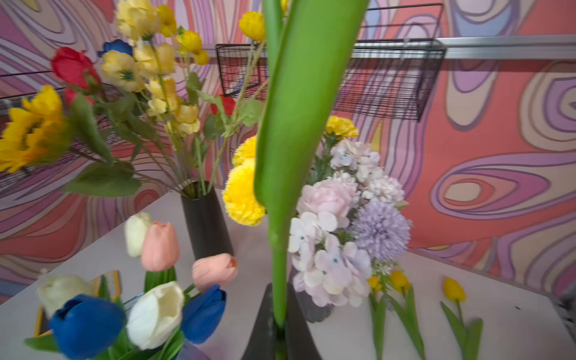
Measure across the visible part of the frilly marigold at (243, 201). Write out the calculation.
Actual size ≈ 6.5 cm
Endpoints: (236, 167), (248, 225)
Size in pixels = √((248 − 236)² + (225 − 167)²) = 59 px
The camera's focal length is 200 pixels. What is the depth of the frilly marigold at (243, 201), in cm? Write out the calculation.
Depth = focal length × actual size / size in pixels = 200 × 6.5 / 59 = 22.0 cm
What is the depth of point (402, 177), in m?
0.519
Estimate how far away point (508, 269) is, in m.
0.487
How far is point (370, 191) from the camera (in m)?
0.256
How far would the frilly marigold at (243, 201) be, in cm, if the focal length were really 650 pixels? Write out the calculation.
Depth = focal length × actual size / size in pixels = 650 × 6.5 / 59 = 71.6 cm
